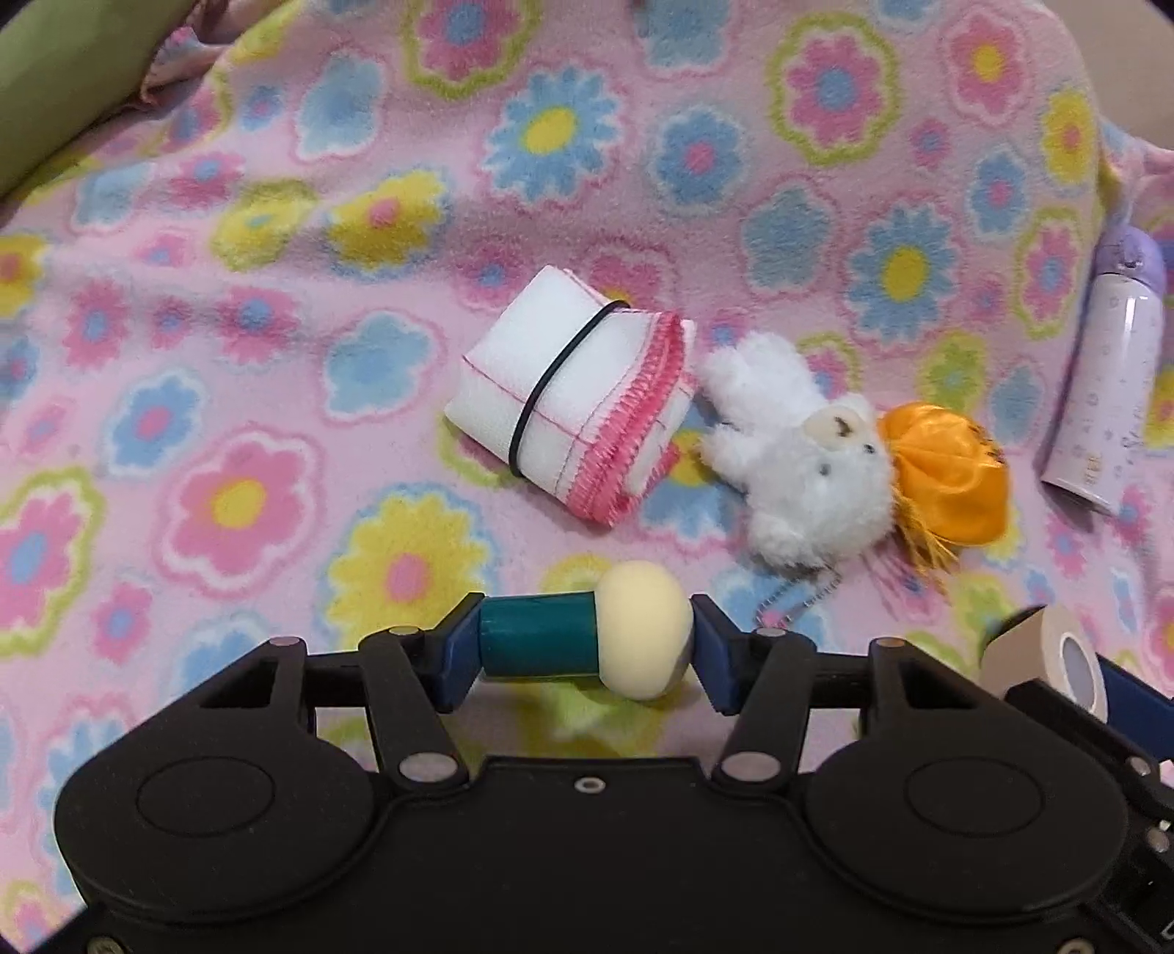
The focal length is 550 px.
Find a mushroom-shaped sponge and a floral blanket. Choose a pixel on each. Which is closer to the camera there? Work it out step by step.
Mushroom-shaped sponge: at (642, 607), depth ≈ 13.0 cm
Floral blanket: at (250, 282), depth ≈ 20.1 cm
Comparison: 13.0 < 20.1
Answer: mushroom-shaped sponge
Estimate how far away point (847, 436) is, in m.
0.175
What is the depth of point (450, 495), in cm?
18.8
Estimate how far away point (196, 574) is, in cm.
14.5
